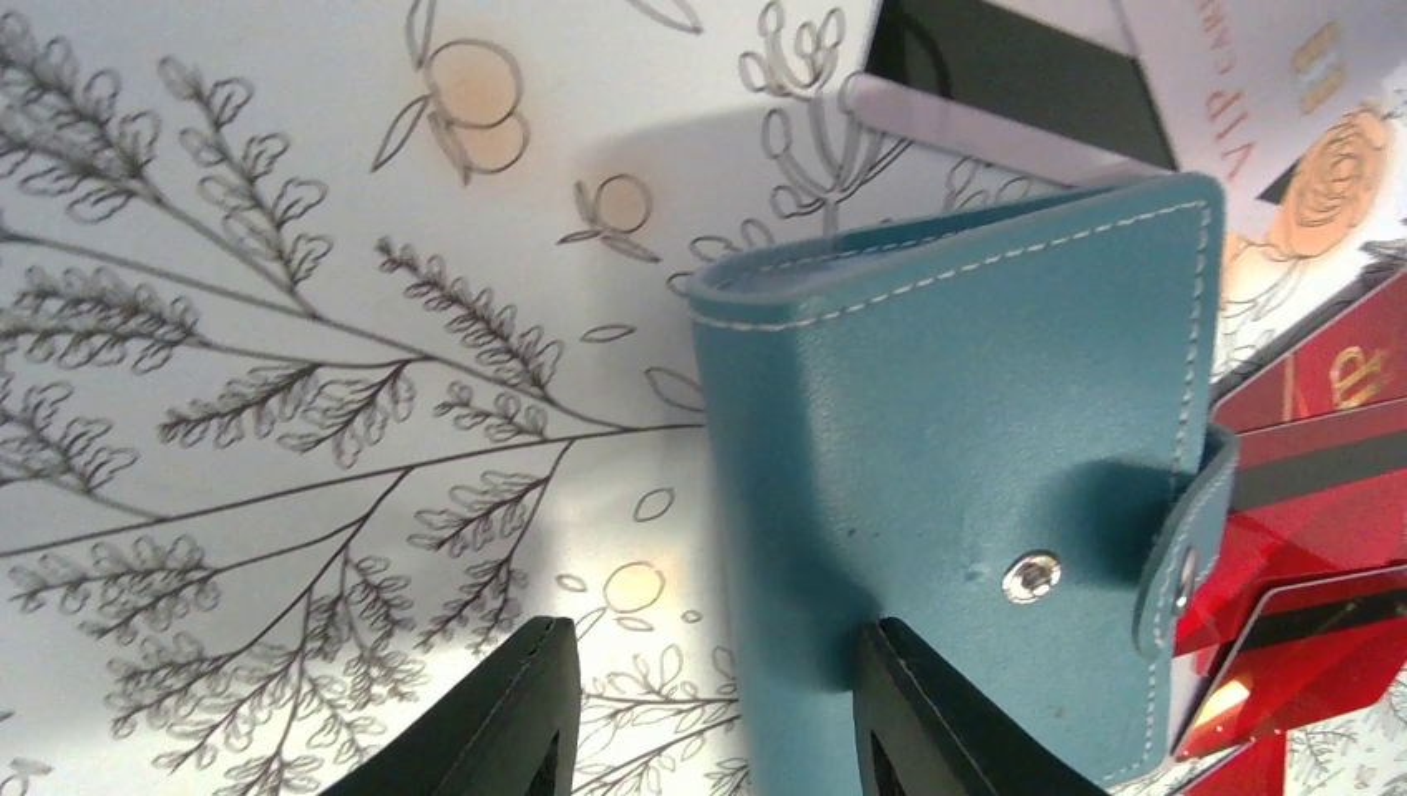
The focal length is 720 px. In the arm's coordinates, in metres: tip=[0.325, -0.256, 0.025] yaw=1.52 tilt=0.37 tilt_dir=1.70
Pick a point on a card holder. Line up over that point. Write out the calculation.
Card holder: pixel (974, 460)
Going straight down, the gripper lands at: (683, 587)
Error right in the picture ≈ 0.032 m
Error up in the picture ≈ 0.027 m
Picture right, in the arm's axes = (cos(yaw), sin(yaw)) = (cos(1.52), sin(1.52)) = (0.051, 0.999)
Picture up, in the arm's axes = (-sin(yaw), cos(yaw)) = (-0.999, 0.051)
Move = error right × picture right + error up × picture up = 0.032 × (0.051, 0.999) + 0.027 × (-0.999, 0.051) = (-0.025, 0.033) m
Target = tip + move = (0.325, -0.256) + (-0.025, 0.033) = (0.300, -0.223) m
Length of the move = √((-0.025)² + 0.033²) = 0.041 m
Lined up before moving (within 0.02 m)? 0.041 ≥ 0.02, so no
